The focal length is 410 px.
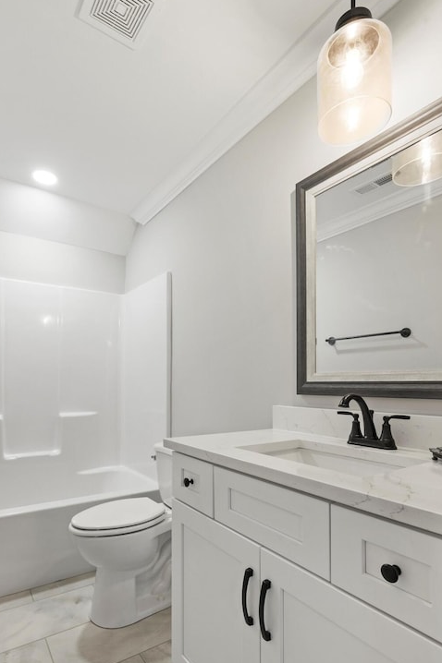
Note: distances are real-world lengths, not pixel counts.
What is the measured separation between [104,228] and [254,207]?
161cm

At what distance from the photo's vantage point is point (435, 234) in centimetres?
133

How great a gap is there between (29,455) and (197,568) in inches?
80.9

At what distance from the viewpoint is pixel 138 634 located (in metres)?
1.77

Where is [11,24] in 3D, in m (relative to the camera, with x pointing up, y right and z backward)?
(1.16, -0.80, -1.55)

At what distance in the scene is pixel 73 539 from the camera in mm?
2276

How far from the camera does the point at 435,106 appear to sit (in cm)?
131

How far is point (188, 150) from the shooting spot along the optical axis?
7.93 ft

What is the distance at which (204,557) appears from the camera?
126cm

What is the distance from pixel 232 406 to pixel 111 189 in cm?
178

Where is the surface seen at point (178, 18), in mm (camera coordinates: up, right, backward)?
(1170, -161, -1560)

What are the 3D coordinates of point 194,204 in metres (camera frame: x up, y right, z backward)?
(0.77, -0.17, -2.52)

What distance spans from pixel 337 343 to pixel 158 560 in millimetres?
1420

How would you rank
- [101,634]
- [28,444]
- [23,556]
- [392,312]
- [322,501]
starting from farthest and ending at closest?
[28,444]
[23,556]
[101,634]
[392,312]
[322,501]

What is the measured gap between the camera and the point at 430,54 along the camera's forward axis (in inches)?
53.3

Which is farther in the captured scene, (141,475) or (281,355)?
(141,475)

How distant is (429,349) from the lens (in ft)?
4.33

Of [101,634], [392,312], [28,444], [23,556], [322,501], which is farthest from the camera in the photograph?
[28,444]

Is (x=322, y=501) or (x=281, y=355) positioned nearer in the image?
(x=322, y=501)

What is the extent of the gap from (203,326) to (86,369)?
1348mm

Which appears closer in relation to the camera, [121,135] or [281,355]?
[281,355]

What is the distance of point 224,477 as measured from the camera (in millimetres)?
1190

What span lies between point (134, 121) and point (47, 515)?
2176 mm
